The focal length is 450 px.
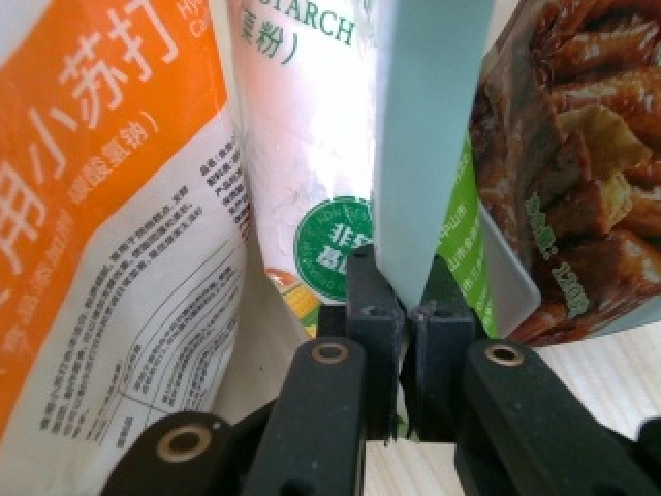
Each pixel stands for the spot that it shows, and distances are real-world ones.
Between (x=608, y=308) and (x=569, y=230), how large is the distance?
0.024 m

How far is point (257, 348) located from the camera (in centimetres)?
18.7

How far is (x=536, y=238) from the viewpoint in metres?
0.141

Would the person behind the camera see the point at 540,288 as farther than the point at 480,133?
No

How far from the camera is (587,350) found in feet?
0.564

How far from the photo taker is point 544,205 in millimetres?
139

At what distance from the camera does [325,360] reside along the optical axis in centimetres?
7.0

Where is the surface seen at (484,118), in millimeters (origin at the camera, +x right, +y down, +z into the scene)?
(68, -57, 196)

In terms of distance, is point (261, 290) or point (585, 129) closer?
point (585, 129)

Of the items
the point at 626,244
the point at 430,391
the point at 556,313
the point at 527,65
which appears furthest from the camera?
the point at 527,65

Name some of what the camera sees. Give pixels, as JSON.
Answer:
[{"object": "green-printed white bag", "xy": [306, 135]}, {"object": "orange-and-white pouch", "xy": [63, 236]}]

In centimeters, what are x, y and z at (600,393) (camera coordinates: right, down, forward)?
(10.2, 5.5, 16.5)

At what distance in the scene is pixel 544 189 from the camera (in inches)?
5.50

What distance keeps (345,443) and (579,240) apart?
3.88 inches

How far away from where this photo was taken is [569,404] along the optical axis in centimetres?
5.8

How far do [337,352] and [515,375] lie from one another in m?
0.027

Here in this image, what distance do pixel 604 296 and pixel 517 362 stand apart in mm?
63

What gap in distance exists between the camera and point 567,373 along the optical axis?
16.9 centimetres
